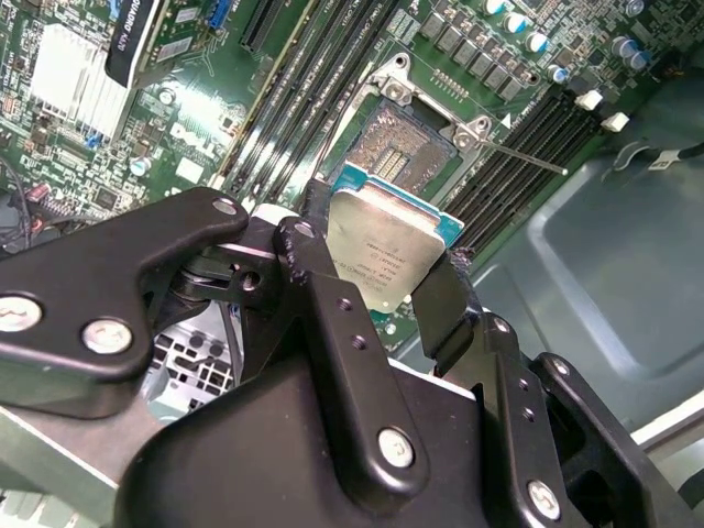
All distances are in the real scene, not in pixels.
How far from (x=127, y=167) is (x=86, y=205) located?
0.040 m

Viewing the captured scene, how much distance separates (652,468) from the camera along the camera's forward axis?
0.300 ft

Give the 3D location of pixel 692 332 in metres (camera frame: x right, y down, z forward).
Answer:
(0.125, 0.026, 0.157)

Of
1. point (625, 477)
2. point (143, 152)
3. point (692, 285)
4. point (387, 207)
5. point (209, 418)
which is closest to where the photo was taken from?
point (209, 418)

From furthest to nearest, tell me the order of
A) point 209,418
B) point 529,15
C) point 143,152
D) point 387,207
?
point 143,152, point 529,15, point 387,207, point 209,418

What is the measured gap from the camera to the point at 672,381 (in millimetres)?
150

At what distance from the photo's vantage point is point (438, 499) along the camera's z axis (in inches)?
2.61

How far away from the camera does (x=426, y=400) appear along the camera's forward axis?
0.278 feet

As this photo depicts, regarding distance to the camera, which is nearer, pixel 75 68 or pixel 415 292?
pixel 415 292

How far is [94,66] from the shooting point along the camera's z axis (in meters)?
0.216

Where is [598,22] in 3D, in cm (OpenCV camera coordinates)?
(12.1, -11.6, 20.9)

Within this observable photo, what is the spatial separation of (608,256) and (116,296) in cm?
21.3

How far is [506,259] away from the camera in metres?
0.270

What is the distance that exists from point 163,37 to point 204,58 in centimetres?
6.7

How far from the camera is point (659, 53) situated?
0.709 ft

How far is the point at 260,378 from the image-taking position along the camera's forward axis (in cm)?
7.2

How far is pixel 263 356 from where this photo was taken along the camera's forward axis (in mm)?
97

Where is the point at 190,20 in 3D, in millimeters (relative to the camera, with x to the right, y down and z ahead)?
(-65, -98, 176)

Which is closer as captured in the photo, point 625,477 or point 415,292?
point 625,477

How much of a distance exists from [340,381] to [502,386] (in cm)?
4.1

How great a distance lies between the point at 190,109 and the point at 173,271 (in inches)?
6.91

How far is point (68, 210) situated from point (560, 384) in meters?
0.284
